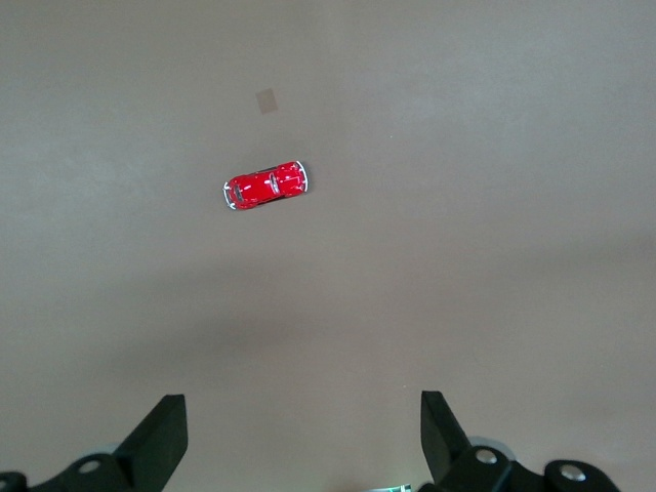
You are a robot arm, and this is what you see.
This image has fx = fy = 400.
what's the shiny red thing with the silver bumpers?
a toy car
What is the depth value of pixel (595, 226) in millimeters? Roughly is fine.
574
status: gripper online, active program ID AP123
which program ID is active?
AP123
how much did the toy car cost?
can't tell from the photo
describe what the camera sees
A small red toy car sits on a plain grayish surface near a small tan square mark, with two black gripper fingers at the bottom edge.
